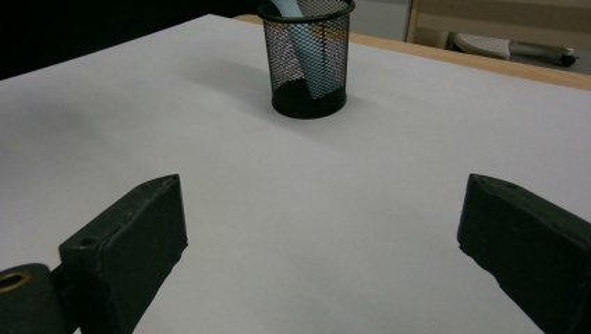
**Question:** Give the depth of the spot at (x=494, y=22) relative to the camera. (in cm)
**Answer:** 119.8

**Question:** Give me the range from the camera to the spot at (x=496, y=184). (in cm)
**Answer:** 8.3

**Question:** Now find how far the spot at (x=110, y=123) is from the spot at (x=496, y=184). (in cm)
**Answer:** 36.2

